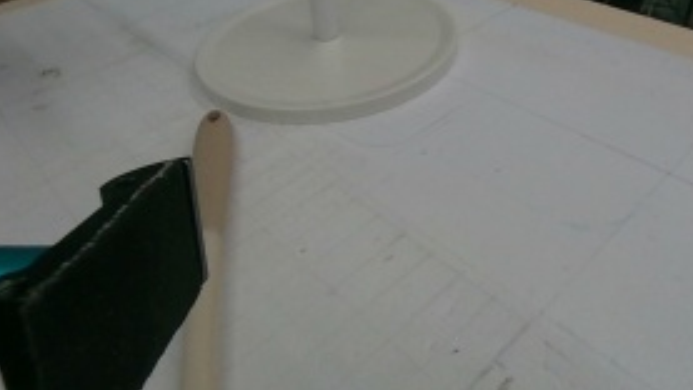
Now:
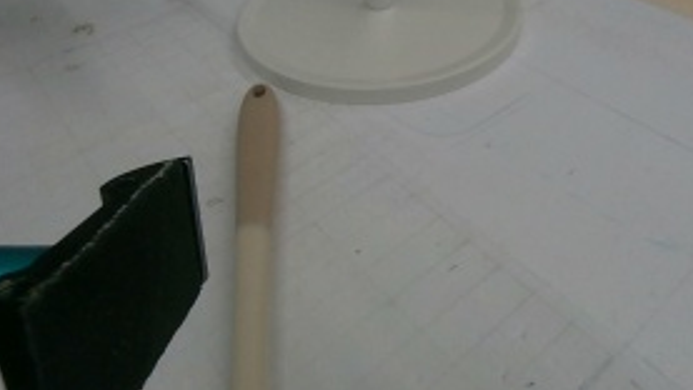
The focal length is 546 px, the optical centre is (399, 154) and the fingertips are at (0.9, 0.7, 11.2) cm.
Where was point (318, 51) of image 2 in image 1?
[270, 79]
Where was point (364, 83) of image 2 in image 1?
[310, 105]
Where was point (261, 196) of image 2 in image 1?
[215, 208]
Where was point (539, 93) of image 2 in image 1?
[472, 105]
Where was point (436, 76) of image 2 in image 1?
[377, 94]
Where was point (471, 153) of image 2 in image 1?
[408, 160]
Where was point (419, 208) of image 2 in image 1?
[359, 210]
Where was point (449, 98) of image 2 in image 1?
[390, 114]
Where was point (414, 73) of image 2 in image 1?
[356, 93]
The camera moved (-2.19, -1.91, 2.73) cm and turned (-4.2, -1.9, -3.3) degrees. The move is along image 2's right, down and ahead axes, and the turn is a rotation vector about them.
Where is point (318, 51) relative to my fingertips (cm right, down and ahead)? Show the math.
In image 1: (270, 79)
Lens distortion: small
Without the rotation = (270, 79) rotated by (4.2, 1.9, 3.3) degrees = (293, 32)
Parallax in x = 293 − 318 = -25 px
Pixels from centre = 293 − 399 = -106 px
Depth = (focal length × move right − pixels from centre × move ahead) ÷ parallax = (546 × (-2.19) − (-106) × 2.73) ÷ (-25) = (-1195.74 − (-289.38)) ÷ (-25) = -906.36 ÷ (-25) = 36.3 cm
Right of the camera = (x − centre x) × depth ÷ focal length = (318 − 399) × 36.3 ÷ 546 = -5.4 cm
Down from the camera = (y − centre y) × depth ÷ focal length = (51 − 154) × 36.3 ÷ 546 = -6.8 cm
Offset = (right, down, depth) − fingertips = (-5.4, -6.8, 36.3) − (0.9, 0.7, 11.2) = (-6.3, -7.5, 25.1) cm
If I closed now, would that point be between the fingertips? no
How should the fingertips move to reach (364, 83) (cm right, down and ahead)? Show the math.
In image 1: (310, 105)
Lens distortion: small
Without the rotation = (310, 105) rotated by (4.2, 1.9, 3.3) degrees = (332, 60)
Parallax in x = 332 − 364 = -32 px
Pixels from centre = 332 − 399 = -67 px
Depth = (focal length × move right − pixels from centre × move ahead) ÷ parallax = (546 × (-2.19) − (-67) × 2.73) ÷ (-32) = (-1195.74 − (-182.91)) ÷ (-32) = -1012.83 ÷ (-32) = 31.7 cm
Right of the camera = (x − centre x) × depth ÷ focal length = (364 − 399) × 31.7 ÷ 546 = -2.0 cm
Down from the camera = (y − centre y) × depth ÷ focal length = (83 − 154) × 31.7 ÷ 546 = -4.1 cm
Offset = (right, down, depth) − fingertips = (-2.0, -4.1, 31.7) − (0.9, 0.7, 11.2) = (-2.9, -4.8, 20.5) cm
If I closed now, would that point be between the fingertips? no
